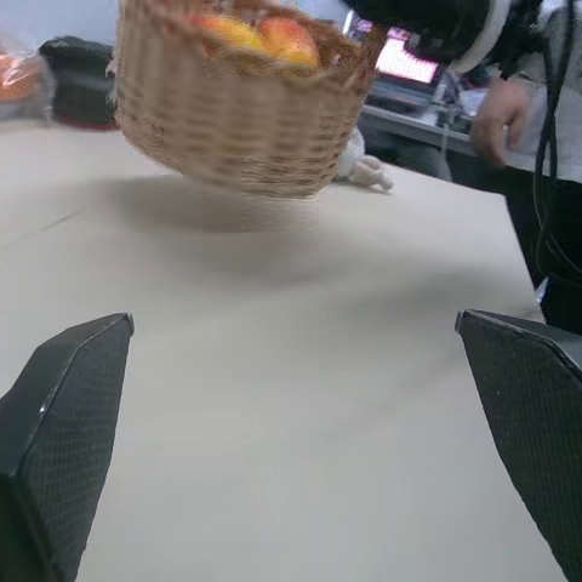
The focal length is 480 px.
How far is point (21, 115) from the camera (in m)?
0.53
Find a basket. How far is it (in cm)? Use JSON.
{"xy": [243, 120], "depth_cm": 31.3}
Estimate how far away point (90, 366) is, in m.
0.08
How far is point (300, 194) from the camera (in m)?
0.38
